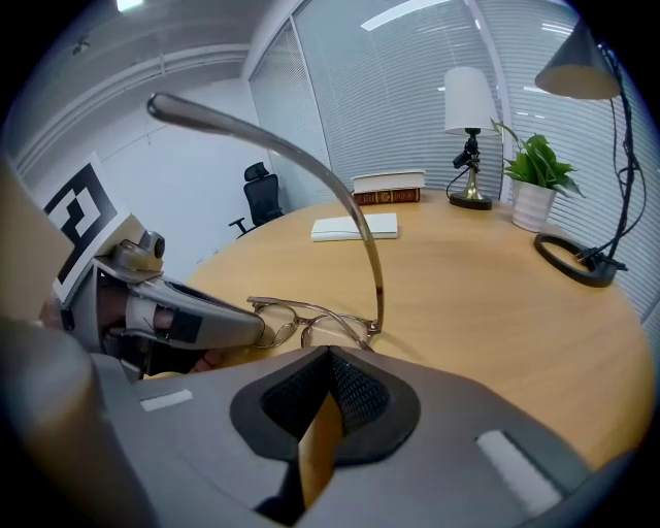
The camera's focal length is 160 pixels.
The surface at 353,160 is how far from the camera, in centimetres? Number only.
91.6
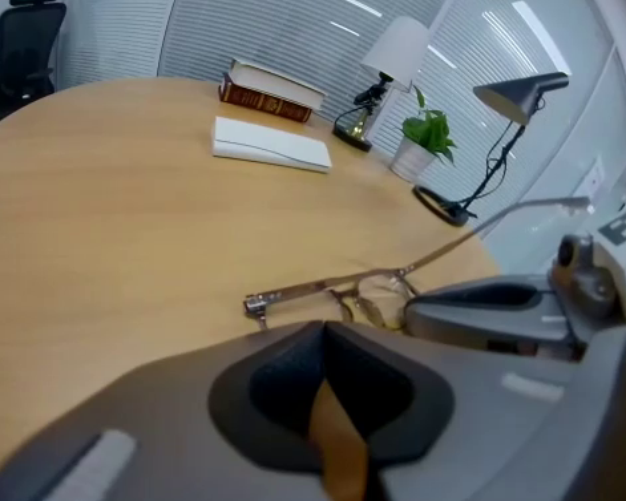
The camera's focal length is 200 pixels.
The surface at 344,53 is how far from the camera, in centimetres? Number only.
55.4
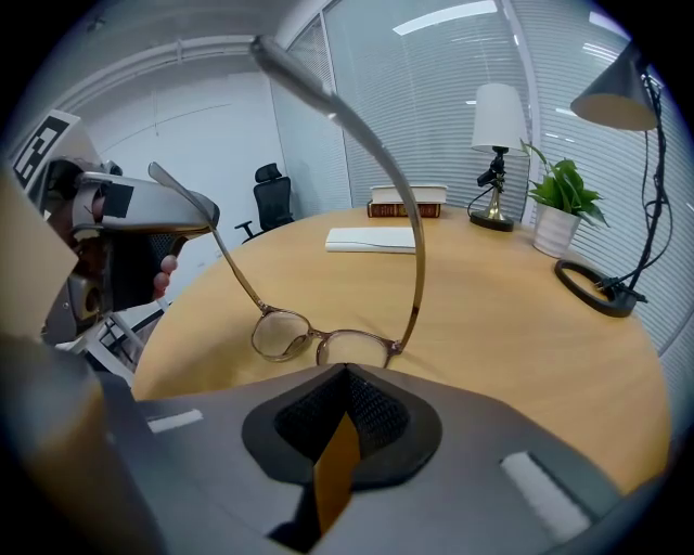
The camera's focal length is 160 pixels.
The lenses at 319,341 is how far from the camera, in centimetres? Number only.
14.0
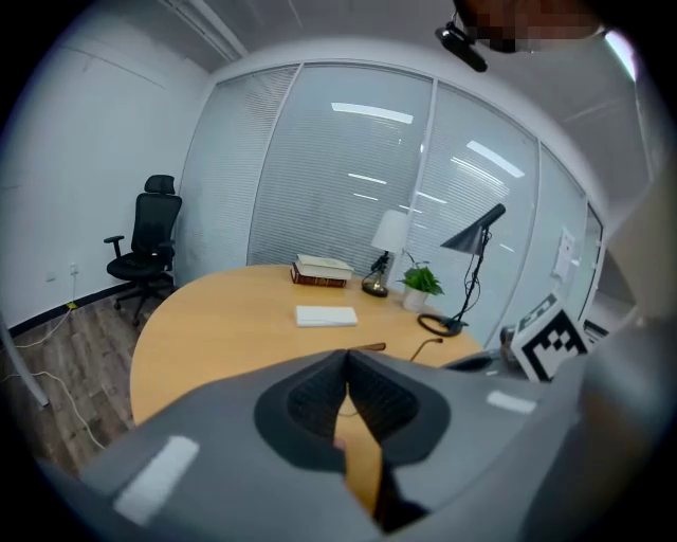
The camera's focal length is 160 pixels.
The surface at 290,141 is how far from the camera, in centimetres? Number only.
93.7
